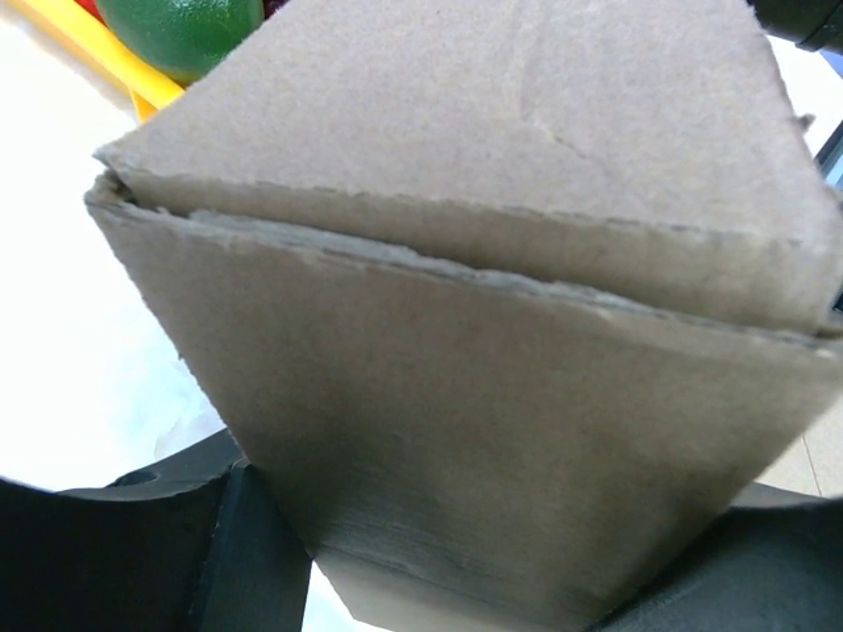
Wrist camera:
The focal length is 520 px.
direction to move the cardboard near (607, 145) to reach the yellow fruit tray near (121, 73), left or right: left
Compared with the cardboard near (607, 145), the yellow fruit tray near (121, 73) is, in distance from the camera, farther.
